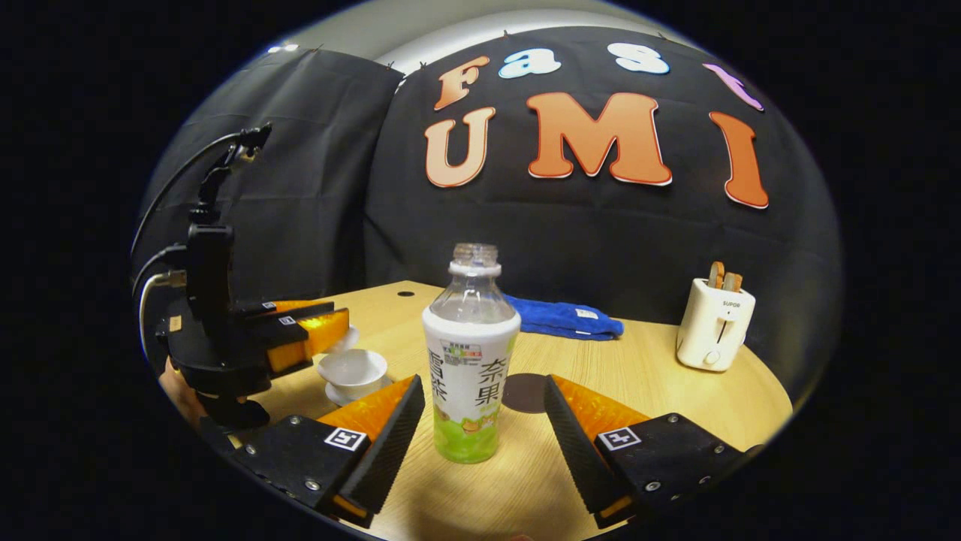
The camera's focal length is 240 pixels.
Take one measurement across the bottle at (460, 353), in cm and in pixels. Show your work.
True size ≈ 5.1 cm
Opposite edges: (428, 357), (513, 349)
Size in the image = √((513 − 428)² + (357 − 349)²) = 85 px
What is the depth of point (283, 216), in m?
0.67
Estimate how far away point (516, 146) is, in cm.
52.0
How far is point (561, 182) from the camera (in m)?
0.48
